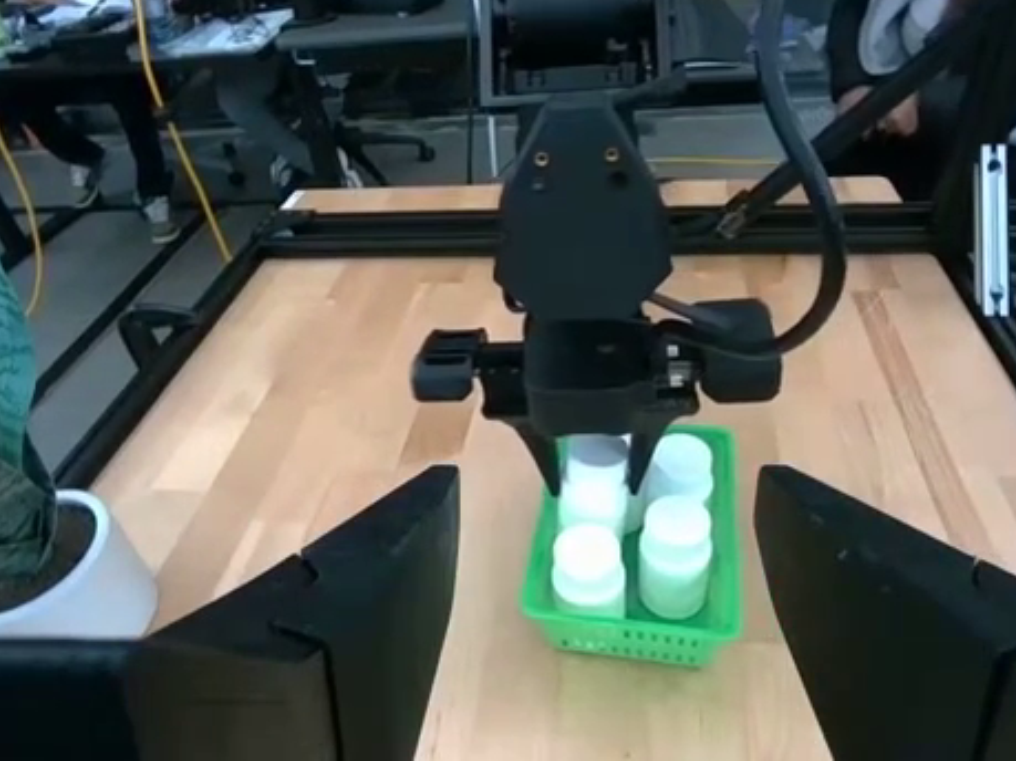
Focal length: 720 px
(1) Does the bottle seen at (589, 571) surpass 0.9 inches in width? Reply YES or NO.
Solution: YES.
(2) What's the range from the camera to the green basket?
Solution: 14.9 inches.
(3) Distance, the green basket seen at (643, 638) to the bottle seen at (589, 571)?
Solution: 1.8 inches.
